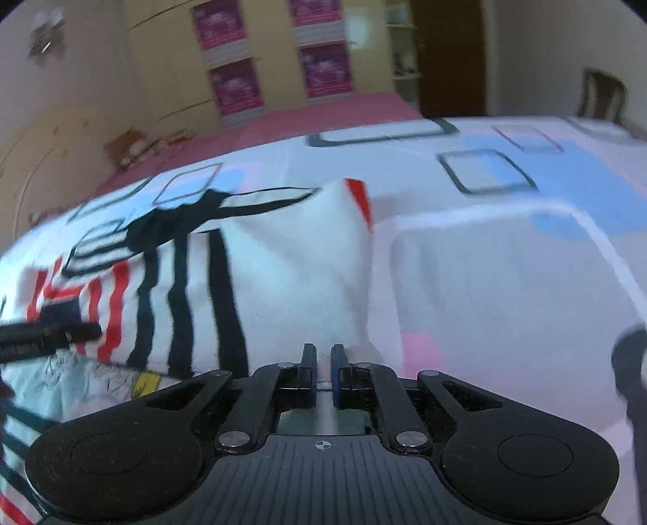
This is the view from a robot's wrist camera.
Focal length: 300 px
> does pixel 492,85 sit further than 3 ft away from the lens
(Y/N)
Y.
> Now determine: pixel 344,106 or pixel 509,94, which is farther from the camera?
Pixel 509,94, it's more distant.
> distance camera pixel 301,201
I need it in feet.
Maybe 1.0 ft.
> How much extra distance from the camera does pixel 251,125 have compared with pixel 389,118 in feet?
Approximately 1.3 ft.
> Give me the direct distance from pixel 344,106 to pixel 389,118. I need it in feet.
1.5 ft or so.
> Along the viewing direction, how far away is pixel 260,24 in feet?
Roughly 5.6 ft from the viewpoint.
